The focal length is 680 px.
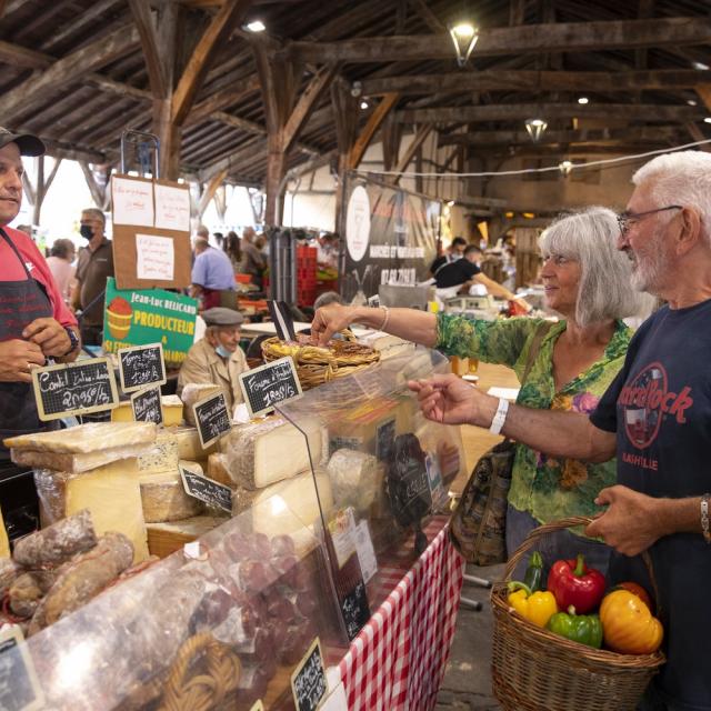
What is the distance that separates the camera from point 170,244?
4336mm

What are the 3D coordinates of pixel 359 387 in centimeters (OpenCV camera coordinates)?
(1, 9, 188)

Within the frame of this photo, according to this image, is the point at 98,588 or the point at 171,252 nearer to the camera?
the point at 98,588

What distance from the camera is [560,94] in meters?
16.4

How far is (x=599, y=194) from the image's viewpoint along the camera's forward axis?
71.6 ft

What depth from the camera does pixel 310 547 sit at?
1.42 m

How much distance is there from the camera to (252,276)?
1122 centimetres

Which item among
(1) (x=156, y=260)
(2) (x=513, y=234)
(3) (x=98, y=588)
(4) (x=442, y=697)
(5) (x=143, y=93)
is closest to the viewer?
(3) (x=98, y=588)

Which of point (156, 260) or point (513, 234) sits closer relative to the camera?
point (156, 260)

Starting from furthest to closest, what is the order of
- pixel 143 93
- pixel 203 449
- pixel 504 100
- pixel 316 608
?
pixel 504 100 → pixel 143 93 → pixel 203 449 → pixel 316 608

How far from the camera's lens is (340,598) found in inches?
57.0

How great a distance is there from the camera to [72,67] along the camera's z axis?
9.66 meters

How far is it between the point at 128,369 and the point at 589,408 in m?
1.25

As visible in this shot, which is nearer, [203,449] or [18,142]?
[203,449]

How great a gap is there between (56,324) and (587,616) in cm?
164

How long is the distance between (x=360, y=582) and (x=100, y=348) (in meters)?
4.05

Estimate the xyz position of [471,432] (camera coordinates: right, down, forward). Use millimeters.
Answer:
(635, 422, 3734)

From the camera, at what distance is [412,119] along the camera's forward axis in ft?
51.7

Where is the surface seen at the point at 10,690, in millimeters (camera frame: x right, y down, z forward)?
(-387, 376, 766)

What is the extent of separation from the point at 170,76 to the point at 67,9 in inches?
125

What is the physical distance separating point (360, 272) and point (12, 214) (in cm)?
481

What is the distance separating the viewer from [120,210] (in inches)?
156

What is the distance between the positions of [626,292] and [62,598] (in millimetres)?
1592
